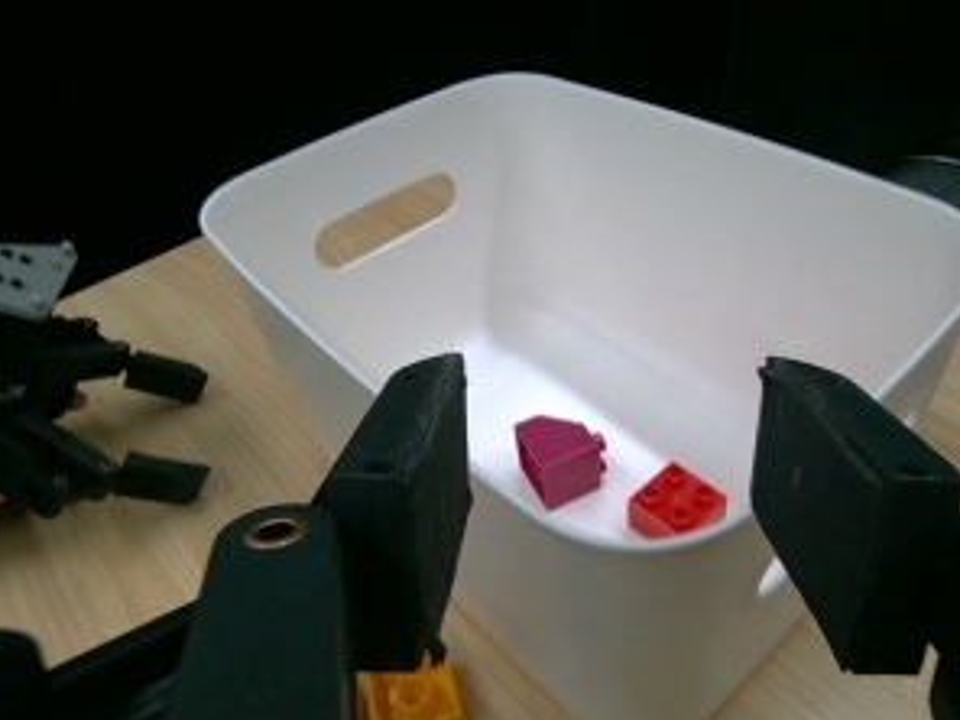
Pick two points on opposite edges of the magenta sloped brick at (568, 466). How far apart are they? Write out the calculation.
True span ≈ 4.2 cm
Endpoints: (544, 417), (583, 495)
Span in pixels = √((583 - 544)² + (495 - 417)²) = 87 px
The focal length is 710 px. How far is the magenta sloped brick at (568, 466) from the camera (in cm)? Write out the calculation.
Distance = focal length · true span / span in pixels = 710 · 4.2 / 87 = 34.3 cm
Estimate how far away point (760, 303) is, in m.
0.316
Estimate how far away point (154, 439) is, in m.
0.404
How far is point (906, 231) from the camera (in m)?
0.245
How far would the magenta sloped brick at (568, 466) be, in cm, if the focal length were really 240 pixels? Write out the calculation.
Distance = focal length · true span / span in pixels = 240 · 4.2 / 87 = 11.6 cm
